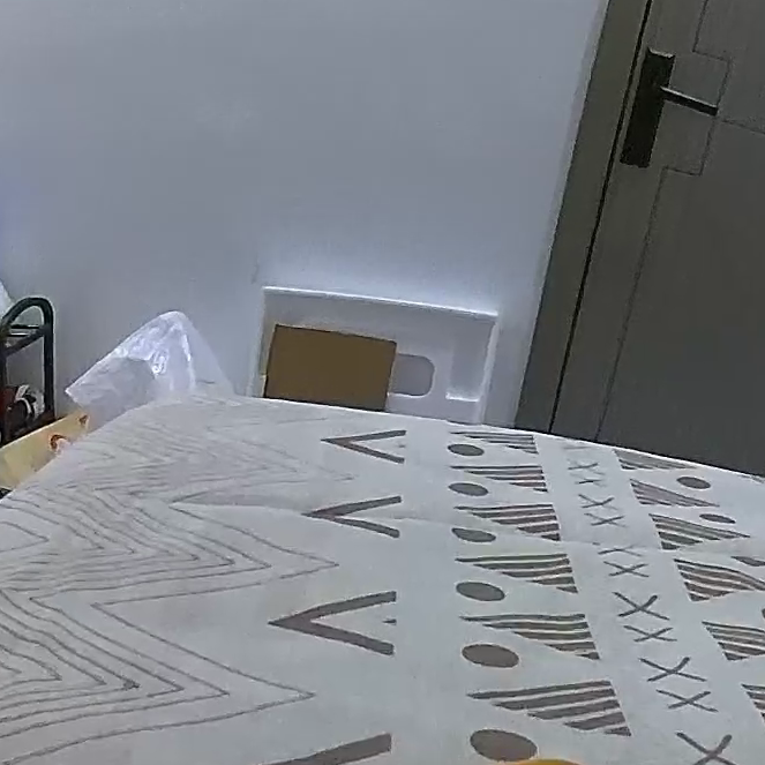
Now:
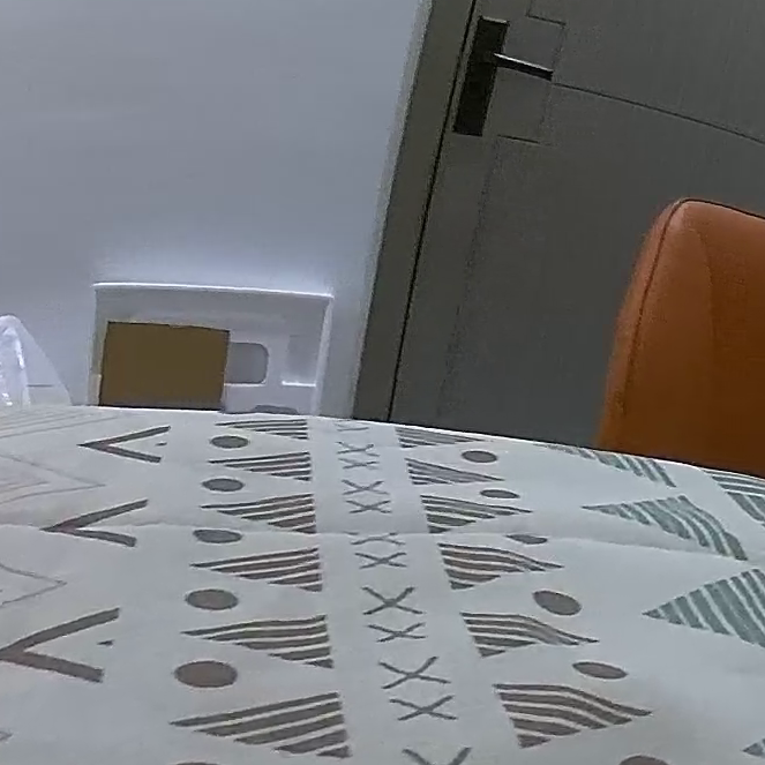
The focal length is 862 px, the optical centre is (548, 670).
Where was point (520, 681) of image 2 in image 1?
[764, 683]
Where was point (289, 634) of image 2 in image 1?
[555, 627]
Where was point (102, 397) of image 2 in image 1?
[265, 397]
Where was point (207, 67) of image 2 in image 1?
[378, 83]
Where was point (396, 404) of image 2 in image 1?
[557, 423]
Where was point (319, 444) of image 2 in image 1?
[548, 459]
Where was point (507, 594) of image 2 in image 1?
[740, 609]
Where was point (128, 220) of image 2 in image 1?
[298, 228]
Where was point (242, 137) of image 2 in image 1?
[413, 154]
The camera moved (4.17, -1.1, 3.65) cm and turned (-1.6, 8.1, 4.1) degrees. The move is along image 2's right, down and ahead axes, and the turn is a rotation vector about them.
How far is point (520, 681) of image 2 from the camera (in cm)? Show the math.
Same point in image 1: (764, 683)
Lens distortion: small
Corrected for the turn = (764, 683) rotated by (1.6, -8.1, -4.1) degrees = (638, 648)
Shift in x = 638 - 520 = 118 px
Pixels from centre = 638 - 548 = 90 px
Depth = (focal length * move right - pixels from centre * move ahead) / shift = (862 * 4.17 - 90 * 3.65) / 118 = (3594.54 - 328.5) / 118 = 3266.04 / 118 = 27.7 cm
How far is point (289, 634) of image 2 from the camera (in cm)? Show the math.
Same point in image 1: (555, 627)
Lens distortion: too large to triangulate
Depth ~ 26.7 cm
